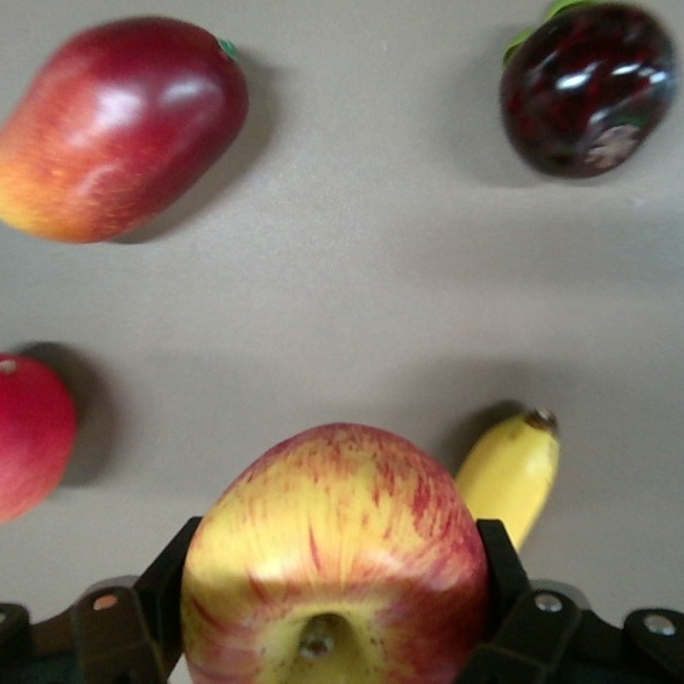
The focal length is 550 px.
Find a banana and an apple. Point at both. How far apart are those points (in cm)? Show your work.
Banana: pixel (506, 476), depth ≈ 23.2 cm
Apple: pixel (335, 566), depth ≈ 10.8 cm
Gap in the image plane ≈ 6.3 cm
Depth gap = 23.2 - 10.8 = 12.4 cm
Total distance = √(gap in the image plane² + depth gap²) = √(6.3² + 12.4²) = 13.9 cm
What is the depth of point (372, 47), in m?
0.235
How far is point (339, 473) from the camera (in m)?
0.118
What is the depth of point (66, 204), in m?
0.214
